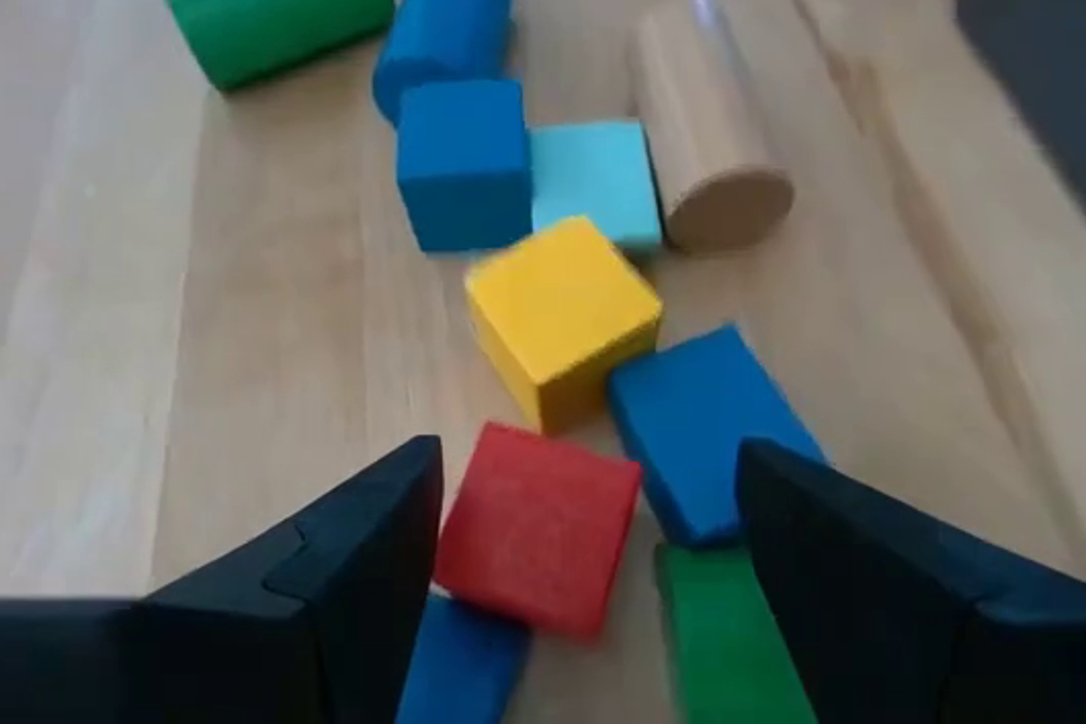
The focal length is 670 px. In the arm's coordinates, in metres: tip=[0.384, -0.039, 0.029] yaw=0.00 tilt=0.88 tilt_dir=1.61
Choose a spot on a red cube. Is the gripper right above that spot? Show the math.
Red cube: at (535, 530)
Where the gripper would land: (590, 487)
Error right in the picture: about -0.009 m
Error up in the picture: about -0.007 m
Picture right, in the arm's axes = (cos(yaw), sin(yaw)) = (cos(0.00), sin(0.00)) = (1.000, 0.000)
Picture up, in the arm's axes = (-sin(yaw), cos(yaw)) = (0.000, 1.000)
Move = error right * picture right + error up * picture up = -0.009 * (1.000, 0.000) + (-0.007) * (0.000, 1.000) = (-0.009, -0.007) m
New position = tip + move = (0.384, -0.039) + (-0.009, -0.007) = (0.375, -0.046) m
Length of the move = sqrt((-0.009)^2 + (-0.007)^2) = 0.011 m
Lined up (within 0.02 m)? 0.011 < 0.02, so yes
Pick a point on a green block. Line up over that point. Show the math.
Green block: at (732, 665)
Where the gripper would land: (590, 487)
Error right in the picture: about 0.022 m
Error up in the picture: about -0.028 m
Picture right, in the arm's axes = (cos(yaw), sin(yaw)) = (cos(0.00), sin(0.00)) = (1.000, 0.000)
Picture up, in the arm's axes = (-sin(yaw), cos(yaw)) = (0.000, 1.000)
Move = error right * picture right + error up * picture up = 0.022 * (1.000, 0.000) + (-0.028) * (0.000, 1.000) = (0.022, -0.028) m
New position = tip + move = (0.384, -0.039) + (0.022, -0.028) = (0.406, -0.067) m
Length of the move = sqrt(0.022^2 + (-0.028)^2) = 0.036 m
Lined up before the move (within 0.02 m)? 0.036 >= 0.02, so no
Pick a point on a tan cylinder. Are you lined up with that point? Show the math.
Tan cylinder: at (722, 179)
Where the gripper would land: (590, 487)
Error right in the picture: about 0.032 m
Error up in the picture: about 0.068 m
Picture right, in the arm's axes = (cos(yaw), sin(yaw)) = (cos(0.00), sin(0.00)) = (1.000, 0.000)
Picture up, in the arm's axes = (-sin(yaw), cos(yaw)) = (0.000, 1.000)
Move = error right * picture right + error up * picture up = 0.032 * (1.000, 0.000) + 0.068 * (0.000, 1.000) = (0.032, 0.068) m
New position = tip + move = (0.384, -0.039) + (0.032, 0.068) = (0.416, 0.029) m
Length of the move = sqrt(0.032^2 + 0.068^2) = 0.075 m
Lined up (within 0.02 m)? 0.075 >= 0.02, so no
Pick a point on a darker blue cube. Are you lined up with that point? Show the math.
Darker blue cube: at (464, 136)
Where the gripper would land: (590, 487)
Error right in the picture: about -0.025 m
Error up in the picture: about 0.082 m
Picture right, in the arm's axes = (cos(yaw), sin(yaw)) = (cos(0.00), sin(0.00)) = (1.000, 0.000)
Picture up, in the arm's axes = (-sin(yaw), cos(yaw)) = (0.000, 1.000)
Move = error right * picture right + error up * picture up = -0.025 * (1.000, 0.000) + 0.082 * (0.000, 1.000) = (-0.025, 0.082) m
New position = tip + move = (0.384, -0.039) + (-0.025, 0.082) = (0.359, 0.043) m
Length of the move = sqrt((-0.025)^2 + 0.082^2) = 0.086 m
Lined up (within 0.02 m)? 0.086 >= 0.02, so no
